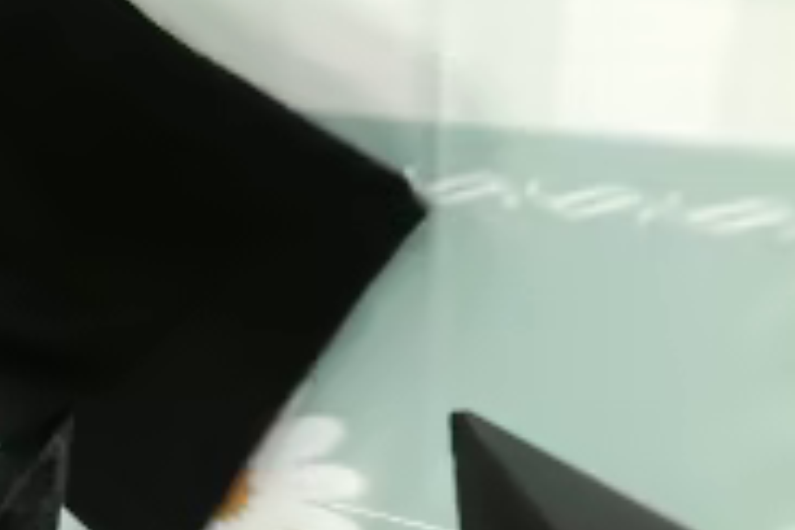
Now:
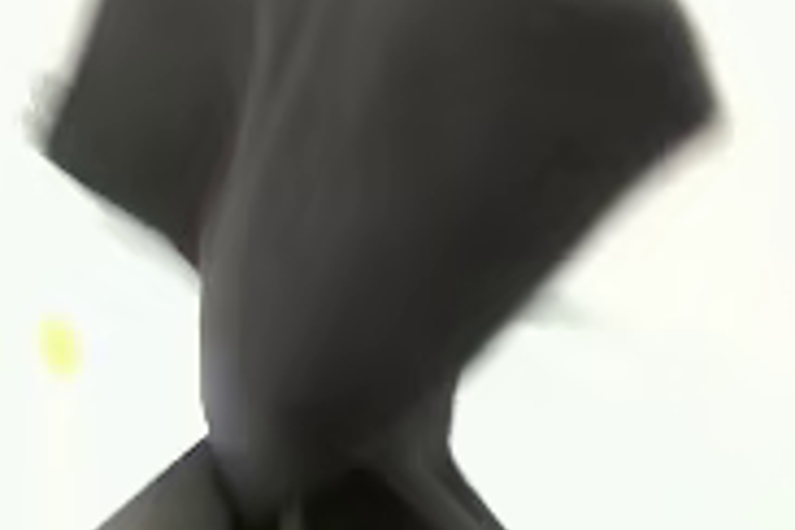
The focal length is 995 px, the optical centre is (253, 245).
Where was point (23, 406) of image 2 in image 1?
out of view
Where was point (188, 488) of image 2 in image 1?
on the gripper
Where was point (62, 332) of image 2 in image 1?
out of view
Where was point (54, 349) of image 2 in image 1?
out of view
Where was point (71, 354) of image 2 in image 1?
out of view
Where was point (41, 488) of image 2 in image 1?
out of view
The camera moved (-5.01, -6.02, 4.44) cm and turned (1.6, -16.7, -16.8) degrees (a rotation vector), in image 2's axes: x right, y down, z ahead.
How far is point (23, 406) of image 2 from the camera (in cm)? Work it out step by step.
Same point in image 1: out of view, so can't triangulate
Depth by eye: about 57.1 cm
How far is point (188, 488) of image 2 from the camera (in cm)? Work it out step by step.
Same point in image 1: it moves with the camera, so can't triangulate
Depth by eye: about 15.3 cm
